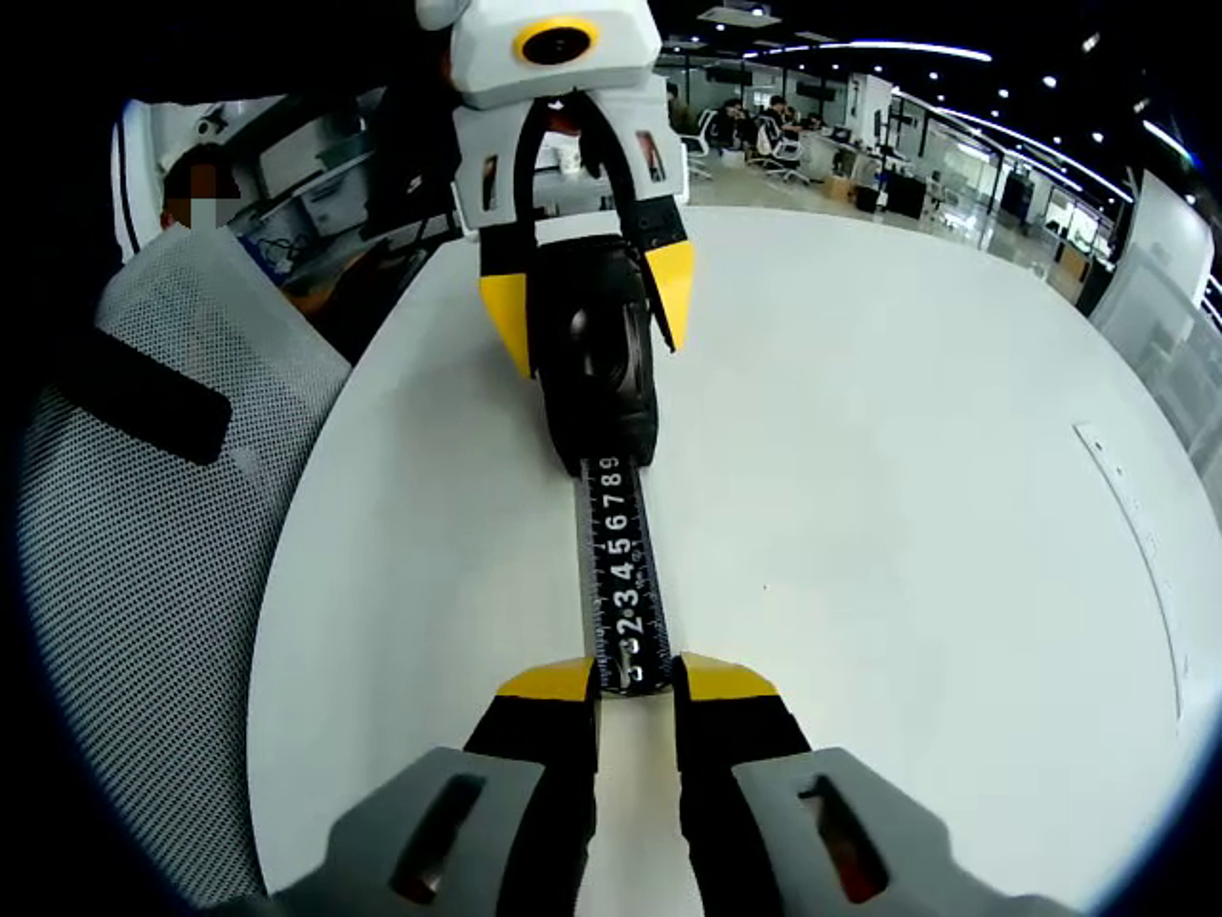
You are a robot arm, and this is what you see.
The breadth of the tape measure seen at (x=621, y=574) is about 2 cm.
